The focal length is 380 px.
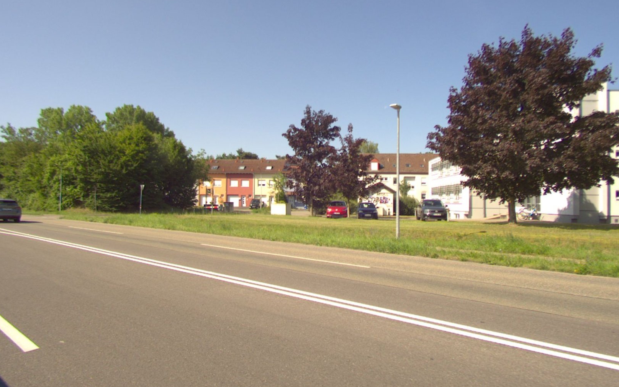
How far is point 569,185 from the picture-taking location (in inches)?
824

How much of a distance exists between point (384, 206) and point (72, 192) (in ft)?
114

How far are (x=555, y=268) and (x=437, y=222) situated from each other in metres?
17.0

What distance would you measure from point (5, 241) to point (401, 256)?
13.3 metres

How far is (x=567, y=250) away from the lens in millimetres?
12438

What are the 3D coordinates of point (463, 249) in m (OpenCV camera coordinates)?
(5.37, 1.90, 13.60)

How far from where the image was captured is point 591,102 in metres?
28.3

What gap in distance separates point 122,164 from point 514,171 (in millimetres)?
35790

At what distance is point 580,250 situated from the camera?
12689 mm

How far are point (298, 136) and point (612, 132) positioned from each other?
71.4 feet

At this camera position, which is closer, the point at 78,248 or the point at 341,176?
the point at 78,248

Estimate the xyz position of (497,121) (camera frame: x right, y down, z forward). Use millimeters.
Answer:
(9569, -3558, 19863)

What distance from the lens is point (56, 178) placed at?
41.7m

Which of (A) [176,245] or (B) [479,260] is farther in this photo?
(A) [176,245]

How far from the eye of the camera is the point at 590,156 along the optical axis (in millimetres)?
18279

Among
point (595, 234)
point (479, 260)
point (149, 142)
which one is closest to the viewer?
point (479, 260)

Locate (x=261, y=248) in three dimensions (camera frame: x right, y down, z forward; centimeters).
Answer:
(-157, 171, 1233)

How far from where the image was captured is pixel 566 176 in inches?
767

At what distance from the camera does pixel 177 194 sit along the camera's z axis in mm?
45670

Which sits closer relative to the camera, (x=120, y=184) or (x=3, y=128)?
(x=120, y=184)

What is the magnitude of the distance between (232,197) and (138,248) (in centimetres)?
6335

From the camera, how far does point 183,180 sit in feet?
158

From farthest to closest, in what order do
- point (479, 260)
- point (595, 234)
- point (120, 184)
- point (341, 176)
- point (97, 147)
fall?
point (120, 184) > point (97, 147) > point (341, 176) > point (595, 234) > point (479, 260)
